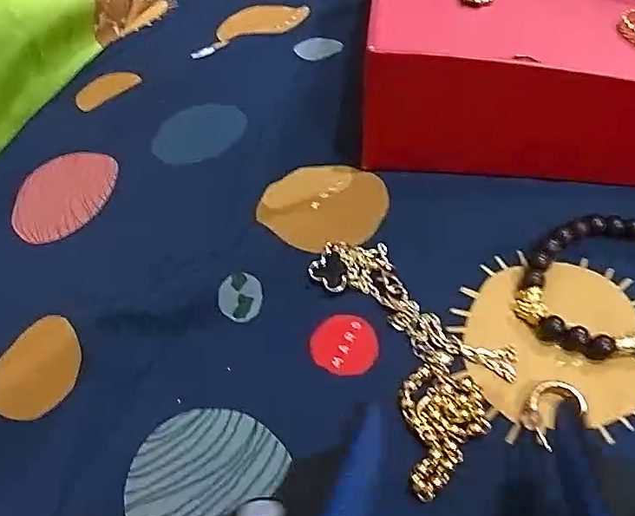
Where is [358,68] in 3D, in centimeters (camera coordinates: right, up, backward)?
(1.7, 9.1, -24.6)

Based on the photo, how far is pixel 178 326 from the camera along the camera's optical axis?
0.157 metres

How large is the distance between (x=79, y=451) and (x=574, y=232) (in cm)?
17.3

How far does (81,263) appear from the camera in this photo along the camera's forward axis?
17.6cm

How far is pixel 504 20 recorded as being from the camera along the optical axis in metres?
0.283

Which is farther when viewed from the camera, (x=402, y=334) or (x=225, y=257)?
(x=225, y=257)

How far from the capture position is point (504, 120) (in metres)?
0.169

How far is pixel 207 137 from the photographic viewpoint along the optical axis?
0.215m

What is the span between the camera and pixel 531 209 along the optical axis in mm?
180

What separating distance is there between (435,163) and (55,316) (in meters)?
0.143

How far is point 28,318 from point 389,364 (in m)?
0.121

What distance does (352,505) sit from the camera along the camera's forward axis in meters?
0.084

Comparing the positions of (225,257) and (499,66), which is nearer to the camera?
(499,66)

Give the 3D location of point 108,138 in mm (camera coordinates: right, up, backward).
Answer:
(-95, 52, -222)

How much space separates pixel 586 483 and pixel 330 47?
0.785 ft

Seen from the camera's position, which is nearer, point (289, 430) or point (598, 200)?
point (289, 430)

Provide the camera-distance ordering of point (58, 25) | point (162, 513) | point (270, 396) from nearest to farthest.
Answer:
point (162, 513)
point (270, 396)
point (58, 25)

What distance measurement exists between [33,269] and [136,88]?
11.1cm

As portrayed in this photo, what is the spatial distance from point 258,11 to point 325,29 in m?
0.052

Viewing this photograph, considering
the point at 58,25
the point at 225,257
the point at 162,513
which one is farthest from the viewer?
the point at 58,25

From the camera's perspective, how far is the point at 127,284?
168 millimetres

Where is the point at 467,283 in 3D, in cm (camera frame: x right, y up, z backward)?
(4.7, -0.8, -16.3)

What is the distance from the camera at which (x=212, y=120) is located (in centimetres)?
22.3
